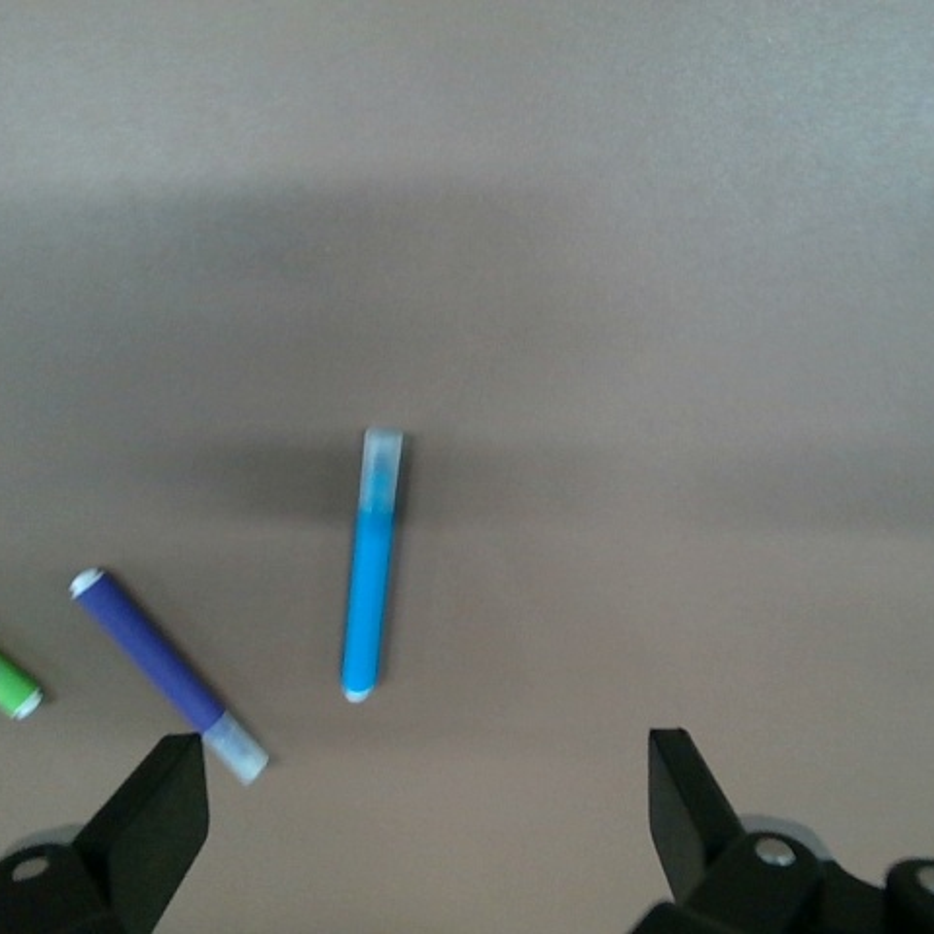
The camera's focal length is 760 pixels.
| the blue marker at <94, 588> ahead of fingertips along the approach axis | 18.8 centimetres |
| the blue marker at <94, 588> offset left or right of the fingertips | left by 16.7 centimetres |
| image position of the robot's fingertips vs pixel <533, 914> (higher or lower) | higher |
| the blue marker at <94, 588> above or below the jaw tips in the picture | above |
